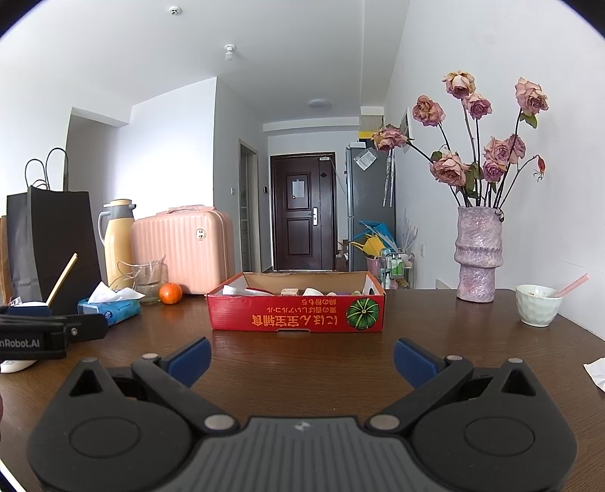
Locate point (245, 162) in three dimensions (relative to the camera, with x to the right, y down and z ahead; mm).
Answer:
(-898, -1700, 4030)

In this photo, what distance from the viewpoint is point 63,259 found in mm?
466

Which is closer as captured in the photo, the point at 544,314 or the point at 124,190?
the point at 544,314

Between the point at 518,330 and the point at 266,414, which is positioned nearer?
the point at 266,414

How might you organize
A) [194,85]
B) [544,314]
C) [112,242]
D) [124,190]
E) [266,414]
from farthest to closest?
1. [124,190]
2. [194,85]
3. [112,242]
4. [544,314]
5. [266,414]

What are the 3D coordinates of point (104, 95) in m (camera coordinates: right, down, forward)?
(-2.462, -2.197, 2.287)

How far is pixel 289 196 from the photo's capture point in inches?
193.35

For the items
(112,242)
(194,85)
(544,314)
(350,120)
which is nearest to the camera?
(544,314)

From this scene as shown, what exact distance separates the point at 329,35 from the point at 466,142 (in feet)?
6.16

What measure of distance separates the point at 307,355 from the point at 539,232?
2.317 feet

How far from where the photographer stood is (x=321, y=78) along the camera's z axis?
111.72 inches

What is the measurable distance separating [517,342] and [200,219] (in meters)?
0.78

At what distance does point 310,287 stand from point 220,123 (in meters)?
2.98

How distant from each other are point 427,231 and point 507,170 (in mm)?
1372

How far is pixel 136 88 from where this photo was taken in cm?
243.4

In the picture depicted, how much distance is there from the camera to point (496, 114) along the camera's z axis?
717 millimetres

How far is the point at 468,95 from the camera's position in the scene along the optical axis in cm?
44.7

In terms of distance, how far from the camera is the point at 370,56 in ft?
6.92

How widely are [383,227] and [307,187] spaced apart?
2454 millimetres

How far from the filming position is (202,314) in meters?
0.61

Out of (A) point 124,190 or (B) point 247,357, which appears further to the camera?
(A) point 124,190

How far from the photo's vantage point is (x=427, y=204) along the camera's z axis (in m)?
1.78

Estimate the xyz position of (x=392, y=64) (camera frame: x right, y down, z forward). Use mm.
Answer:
(911, -2151, 2201)
